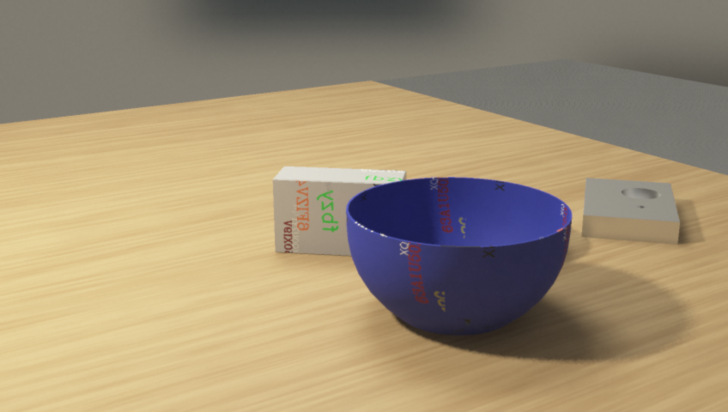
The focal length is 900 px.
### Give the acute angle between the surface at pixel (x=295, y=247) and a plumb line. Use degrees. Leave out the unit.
0

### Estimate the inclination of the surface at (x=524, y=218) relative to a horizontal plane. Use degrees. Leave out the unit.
80

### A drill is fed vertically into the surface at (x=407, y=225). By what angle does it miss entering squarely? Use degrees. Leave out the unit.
71

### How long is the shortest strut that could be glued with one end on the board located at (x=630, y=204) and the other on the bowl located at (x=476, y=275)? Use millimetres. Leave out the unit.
121

